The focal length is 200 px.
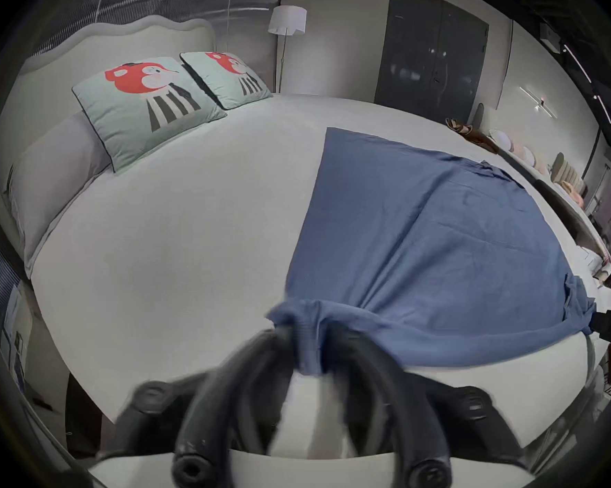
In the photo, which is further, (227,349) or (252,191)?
(252,191)

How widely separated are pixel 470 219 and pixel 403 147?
250mm

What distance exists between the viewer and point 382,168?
28.7cm

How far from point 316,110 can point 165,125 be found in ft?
1.672

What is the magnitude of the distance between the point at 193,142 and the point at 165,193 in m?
0.223

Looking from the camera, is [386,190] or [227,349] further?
[386,190]

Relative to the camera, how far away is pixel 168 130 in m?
0.366

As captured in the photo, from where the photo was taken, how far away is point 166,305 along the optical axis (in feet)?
0.436

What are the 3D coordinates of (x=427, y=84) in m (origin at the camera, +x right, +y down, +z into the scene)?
(1.599, -2.147, 1.687)

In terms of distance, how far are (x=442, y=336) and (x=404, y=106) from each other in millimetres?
3019

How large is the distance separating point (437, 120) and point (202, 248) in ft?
10.662

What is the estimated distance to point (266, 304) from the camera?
0.141 metres

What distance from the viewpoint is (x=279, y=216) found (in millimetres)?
208

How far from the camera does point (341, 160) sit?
29.7 centimetres

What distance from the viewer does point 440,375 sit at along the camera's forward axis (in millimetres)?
99

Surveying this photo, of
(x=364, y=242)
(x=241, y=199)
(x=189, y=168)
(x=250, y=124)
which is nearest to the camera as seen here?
(x=364, y=242)

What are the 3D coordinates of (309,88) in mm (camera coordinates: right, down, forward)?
(32, -2083, 2082)

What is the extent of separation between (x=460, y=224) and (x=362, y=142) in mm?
261

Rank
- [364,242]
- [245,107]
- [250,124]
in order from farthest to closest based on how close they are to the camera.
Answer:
[245,107] → [250,124] → [364,242]

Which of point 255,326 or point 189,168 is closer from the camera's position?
point 255,326

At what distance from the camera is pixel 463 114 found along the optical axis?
177.9 cm

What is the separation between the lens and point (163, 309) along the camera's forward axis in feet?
0.427

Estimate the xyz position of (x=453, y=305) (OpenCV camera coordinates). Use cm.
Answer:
(12.7, 5.4, 13.2)
